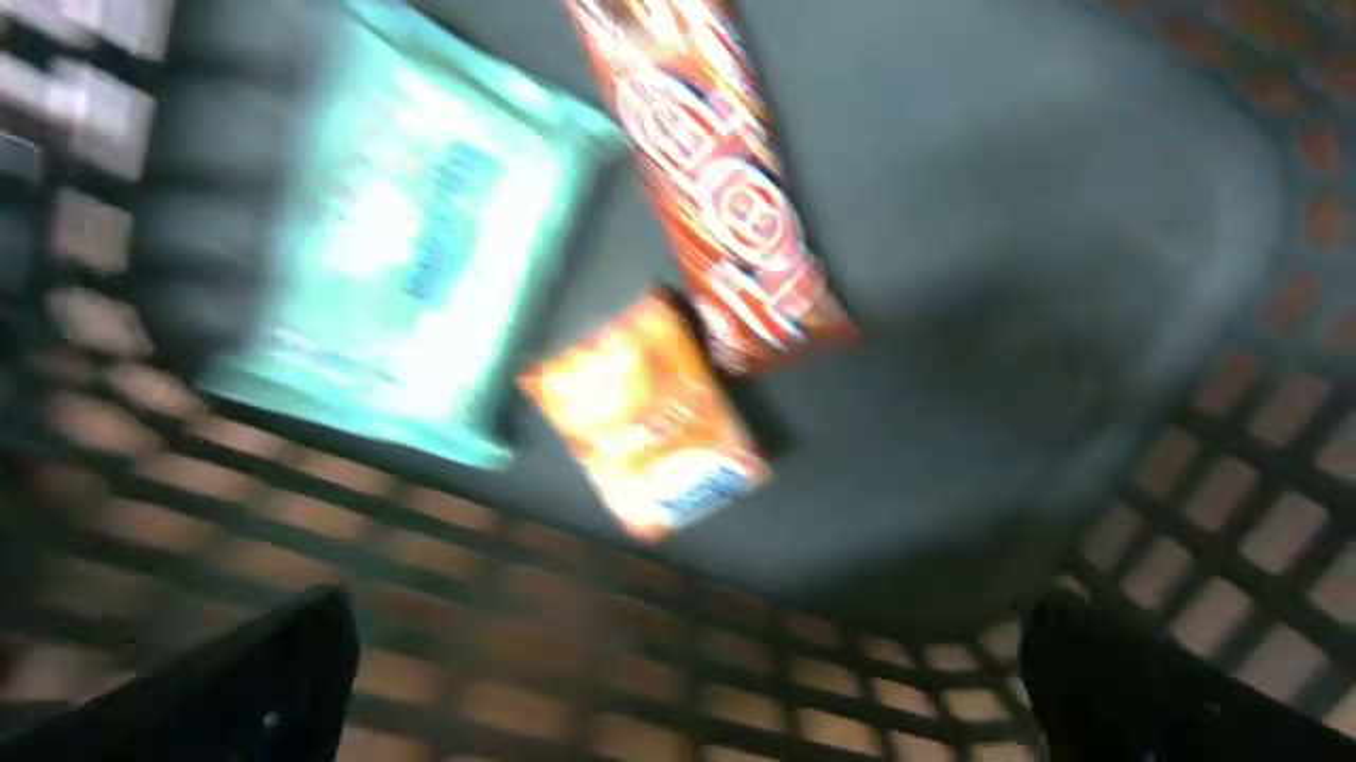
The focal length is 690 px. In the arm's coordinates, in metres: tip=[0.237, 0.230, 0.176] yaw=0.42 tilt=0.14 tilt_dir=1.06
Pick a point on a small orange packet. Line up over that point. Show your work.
Small orange packet: pixel (643, 413)
Where the gripper would land: (631, 328)
Offset right in the image ≈ 0.003 m
Offset up in the image ≈ -0.028 m
Image right, in the arm's axes = (cos(yaw), sin(yaw)) = (cos(0.42), sin(0.42)) = (0.913, 0.408)
Image up, in the arm's axes = (-sin(yaw), cos(yaw)) = (-0.408, 0.913)
Move = offset right · image right + offset up · image up = 0.003 · (0.913, 0.408) + (-0.028) · (-0.408, 0.913) = (0.014, -0.024) m
Target = tip + move = (0.237, 0.230) + (0.014, -0.024) = (0.251, 0.206) m
Distance to move = √(0.014² + (-0.024)²) = 0.028 m
Lined up to begin with (within 0.02 m)? 0.028 ≥ 0.02, so no
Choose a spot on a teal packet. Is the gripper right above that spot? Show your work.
Teal packet: pixel (403, 233)
Where the gripper would land: (631, 328)
Offset right in the image ≈ -0.069 m
Offset up in the image ≈ 0.031 m
Image right, in the arm's axes = (cos(yaw), sin(yaw)) = (cos(0.42), sin(0.42)) = (0.913, 0.408)
Image up, in the arm's axes = (-sin(yaw), cos(yaw)) = (-0.408, 0.913)
Move = offset right · image right + offset up · image up = -0.069 · (0.913, 0.408) + 0.031 · (-0.408, 0.913) = (-0.076, 0.000) m
Target = tip + move = (0.237, 0.230) + (-0.076, 0.000) = (0.161, 0.230) m
Distance to move = √((-0.076)² + 0.000²) = 0.076 m
Lined up (within 0.02 m)? 0.076 ≥ 0.02, so no
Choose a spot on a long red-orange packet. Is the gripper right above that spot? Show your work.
Long red-orange packet: pixel (710, 172)
Where the gripper would land: (631, 328)
Offset right in the image ≈ 0.026 m
Offset up in the image ≈ 0.049 m
Image right, in the arm's axes = (cos(yaw), sin(yaw)) = (cos(0.42), sin(0.42)) = (0.913, 0.408)
Image up, in the arm's axes = (-sin(yaw), cos(yaw)) = (-0.408, 0.913)
Move = offset right · image right + offset up · image up = 0.026 · (0.913, 0.408) + 0.049 · (-0.408, 0.913) = (0.004, 0.055) m
Target = tip + move = (0.237, 0.230) + (0.004, 0.055) = (0.241, 0.285) m
Distance to move = √(0.004² + 0.055²) = 0.055 m
Lined up (within 0.02 m)? 0.055 ≥ 0.02, so no
